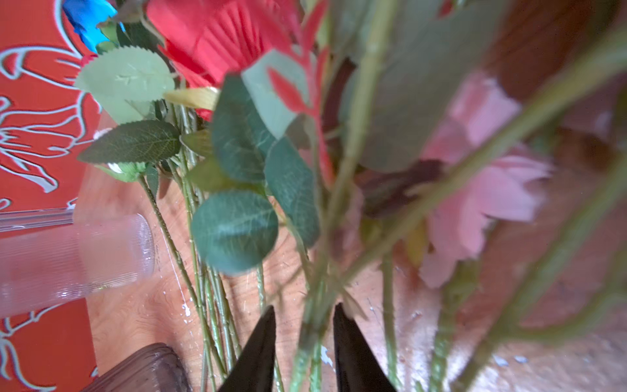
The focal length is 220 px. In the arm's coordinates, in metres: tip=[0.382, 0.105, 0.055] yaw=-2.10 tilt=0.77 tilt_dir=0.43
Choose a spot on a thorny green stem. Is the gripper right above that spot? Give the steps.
Thorny green stem: at (543, 272)
Spot straight below the gripper: (305, 313)
Offset right in the picture ≈ 0.076 m
Offset up in the picture ≈ 0.024 m
Picture right, in the arm's axes = (cos(yaw), sin(yaw)) = (cos(-2.10), sin(-2.10)) = (-0.505, -0.863)
Picture up, in the arm's axes = (-sin(yaw), cos(yaw)) = (0.863, -0.505)
Move = offset right × picture right + offset up × picture up = 0.076 × (-0.505, -0.863) + 0.024 × (0.863, -0.505) = (-0.018, -0.078) m
New position = tip + move = (0.382, 0.105) + (-0.018, -0.078) = (0.364, 0.027) m
Length of the move = √((-0.018)² + (-0.078)²) = 0.080 m
Lined up (within 0.02 m)? 0.080 ≥ 0.02, so no
